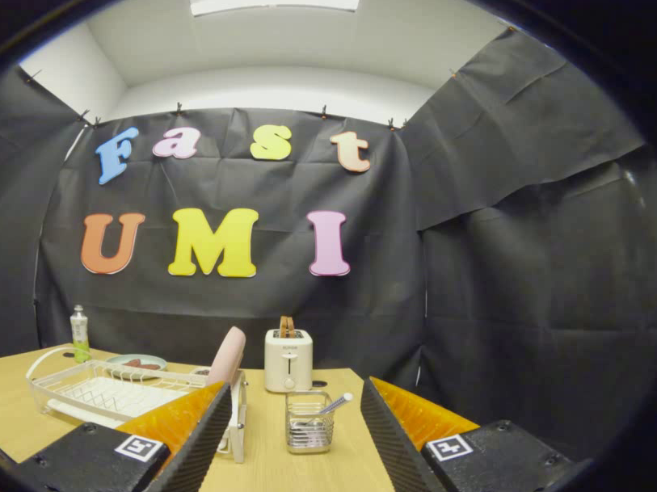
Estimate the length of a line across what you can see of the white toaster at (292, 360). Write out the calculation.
Physical size ≈ 12.0 cm
Endpoints: (264, 360), (312, 360)
Size in pixels = 312 − 264 = 48 px
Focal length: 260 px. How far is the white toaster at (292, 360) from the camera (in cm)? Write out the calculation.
Distance from the camera = focal length × physical size / size in pixels = 260 × 12.0 / 48 = 65.0 cm
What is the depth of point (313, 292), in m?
0.993
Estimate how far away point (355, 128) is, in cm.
109.2
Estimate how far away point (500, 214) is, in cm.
60.7
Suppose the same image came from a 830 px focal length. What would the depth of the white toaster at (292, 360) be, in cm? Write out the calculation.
Distance from the camera = focal length × physical size / size in pixels = 830 × 12.0 / 48 = 207.5 cm
